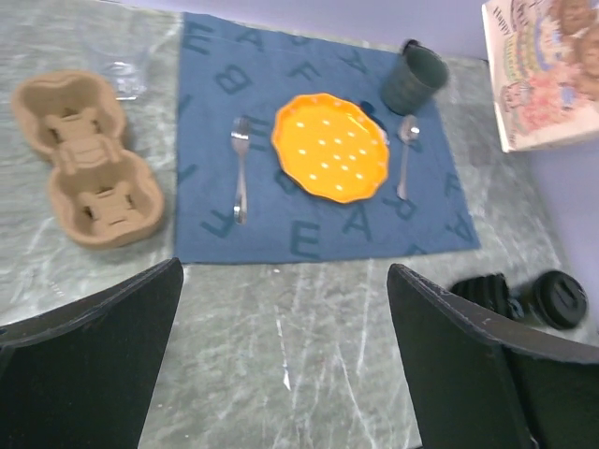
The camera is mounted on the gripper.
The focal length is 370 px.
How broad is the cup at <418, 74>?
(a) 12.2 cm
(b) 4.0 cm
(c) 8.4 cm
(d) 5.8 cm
(c)
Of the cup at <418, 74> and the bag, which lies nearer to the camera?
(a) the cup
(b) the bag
(b)
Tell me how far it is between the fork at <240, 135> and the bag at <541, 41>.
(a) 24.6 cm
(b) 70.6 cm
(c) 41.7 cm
(c)
